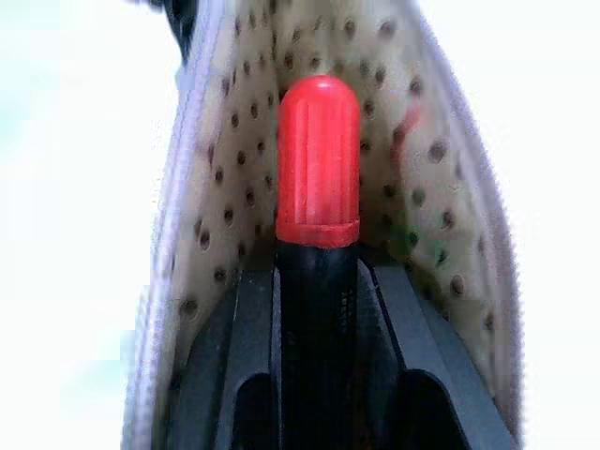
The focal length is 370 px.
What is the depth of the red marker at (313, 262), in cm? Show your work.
Physical size ≈ 1.7 cm
Opposite edges: (276, 262), (356, 263)
Size in pixels = sqrt((356 - 276)^2 + (263 - 262)^2) = 80 px
Distance from the camera = focal length * physical size / size in pixels = 370 * 1.7 / 80 = 7.9 cm
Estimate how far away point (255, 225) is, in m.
0.10
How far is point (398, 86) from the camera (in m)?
0.08
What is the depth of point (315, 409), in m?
0.08
